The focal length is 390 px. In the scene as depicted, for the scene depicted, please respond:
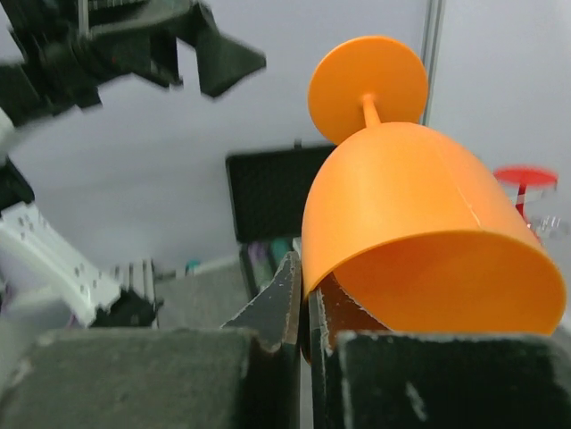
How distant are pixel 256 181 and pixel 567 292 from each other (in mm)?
667

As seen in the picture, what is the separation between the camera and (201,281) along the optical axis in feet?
2.84

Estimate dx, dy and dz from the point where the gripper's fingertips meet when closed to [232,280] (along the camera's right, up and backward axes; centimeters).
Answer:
(-12.3, -12.7, -71.0)

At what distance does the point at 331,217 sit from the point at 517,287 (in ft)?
0.24

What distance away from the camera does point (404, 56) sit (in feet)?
0.72

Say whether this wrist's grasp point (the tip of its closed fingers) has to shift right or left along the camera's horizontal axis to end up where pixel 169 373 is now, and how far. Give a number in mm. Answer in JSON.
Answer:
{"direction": "left", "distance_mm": 18}

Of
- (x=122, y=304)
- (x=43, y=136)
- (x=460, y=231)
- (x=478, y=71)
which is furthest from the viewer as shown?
(x=478, y=71)

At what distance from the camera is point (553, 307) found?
116 millimetres

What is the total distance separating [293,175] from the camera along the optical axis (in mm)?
882

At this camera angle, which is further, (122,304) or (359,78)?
(122,304)

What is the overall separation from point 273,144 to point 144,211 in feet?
1.06

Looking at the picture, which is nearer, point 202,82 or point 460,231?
point 460,231

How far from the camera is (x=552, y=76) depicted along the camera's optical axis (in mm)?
650

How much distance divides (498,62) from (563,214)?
0.33 meters

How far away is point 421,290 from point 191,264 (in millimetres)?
868

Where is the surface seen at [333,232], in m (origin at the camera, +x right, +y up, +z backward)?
(0.014, -0.005, -0.112)

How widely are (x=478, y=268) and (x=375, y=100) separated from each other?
128mm

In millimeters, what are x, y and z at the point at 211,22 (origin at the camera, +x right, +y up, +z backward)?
(-72, 189, -385)

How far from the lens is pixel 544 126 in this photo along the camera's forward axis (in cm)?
68.5

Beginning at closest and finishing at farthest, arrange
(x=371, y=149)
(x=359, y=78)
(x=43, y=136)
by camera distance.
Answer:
(x=371, y=149) → (x=359, y=78) → (x=43, y=136)

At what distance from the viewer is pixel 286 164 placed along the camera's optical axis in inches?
34.44

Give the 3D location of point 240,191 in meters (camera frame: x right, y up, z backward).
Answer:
(-0.098, 0.050, -0.863)

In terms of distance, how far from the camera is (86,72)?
37.9 centimetres

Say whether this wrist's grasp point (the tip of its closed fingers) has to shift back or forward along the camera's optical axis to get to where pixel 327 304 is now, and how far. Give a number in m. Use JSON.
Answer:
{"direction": "back", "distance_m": 0.057}

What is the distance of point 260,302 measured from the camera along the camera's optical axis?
0.310 ft

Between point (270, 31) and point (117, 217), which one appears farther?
point (117, 217)

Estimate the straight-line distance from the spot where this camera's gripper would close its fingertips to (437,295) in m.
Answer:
0.06
